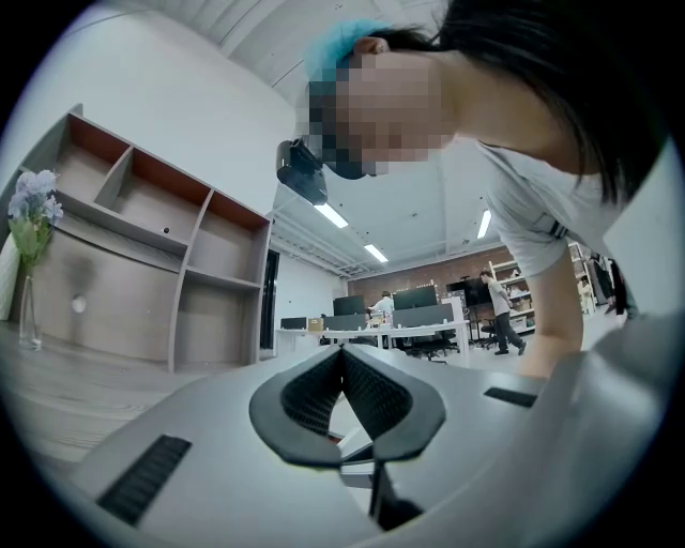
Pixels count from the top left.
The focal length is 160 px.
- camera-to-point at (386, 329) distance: 2.1 m
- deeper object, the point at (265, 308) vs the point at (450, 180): the point at (265, 308)
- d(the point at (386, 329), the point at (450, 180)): 2.5 m
